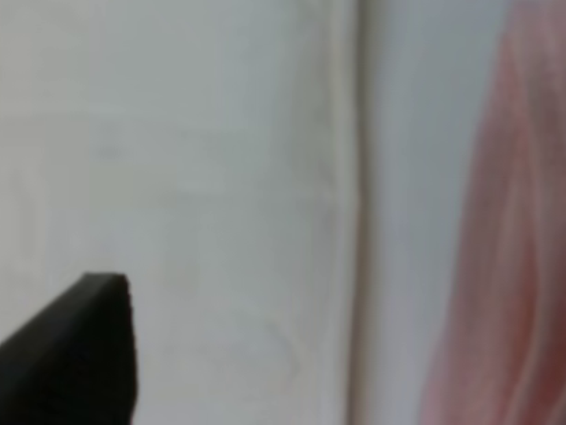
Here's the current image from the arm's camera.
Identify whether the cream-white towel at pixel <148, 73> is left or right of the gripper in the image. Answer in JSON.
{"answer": "left"}
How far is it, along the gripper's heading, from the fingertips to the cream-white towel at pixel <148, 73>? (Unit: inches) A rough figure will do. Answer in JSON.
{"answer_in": 5}
